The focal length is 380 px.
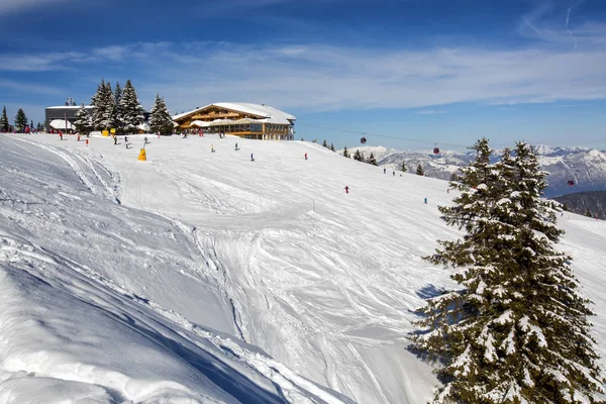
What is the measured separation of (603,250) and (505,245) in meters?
34.1

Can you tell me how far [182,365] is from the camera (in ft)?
16.5

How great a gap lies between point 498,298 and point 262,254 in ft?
33.5

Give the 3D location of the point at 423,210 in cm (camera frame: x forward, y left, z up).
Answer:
(3562, -1141, -81)

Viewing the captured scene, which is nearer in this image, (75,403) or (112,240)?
(75,403)

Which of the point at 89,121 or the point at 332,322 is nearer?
the point at 332,322

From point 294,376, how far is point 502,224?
7.24m

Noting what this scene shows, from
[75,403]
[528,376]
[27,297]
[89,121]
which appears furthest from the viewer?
[89,121]

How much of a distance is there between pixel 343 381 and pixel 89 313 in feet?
24.4

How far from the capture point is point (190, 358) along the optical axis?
6074mm

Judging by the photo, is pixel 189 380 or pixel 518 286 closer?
pixel 189 380

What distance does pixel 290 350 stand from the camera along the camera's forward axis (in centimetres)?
1127

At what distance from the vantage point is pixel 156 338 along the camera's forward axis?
20.0ft

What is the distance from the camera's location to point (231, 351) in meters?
8.03

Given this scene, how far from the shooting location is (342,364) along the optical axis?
11.4 m

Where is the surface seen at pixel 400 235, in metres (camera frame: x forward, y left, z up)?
(26.34, -6.81, -2.37)

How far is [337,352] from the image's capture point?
11836mm

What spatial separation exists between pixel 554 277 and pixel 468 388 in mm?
3883

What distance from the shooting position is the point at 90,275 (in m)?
9.03

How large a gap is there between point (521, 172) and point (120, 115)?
6844 cm

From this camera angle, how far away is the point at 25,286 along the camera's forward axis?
6219mm

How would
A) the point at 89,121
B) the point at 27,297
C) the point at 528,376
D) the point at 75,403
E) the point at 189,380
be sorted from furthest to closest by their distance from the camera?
the point at 89,121 → the point at 528,376 → the point at 27,297 → the point at 189,380 → the point at 75,403

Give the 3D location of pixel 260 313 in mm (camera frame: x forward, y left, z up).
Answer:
(12766, 1454, -3780)
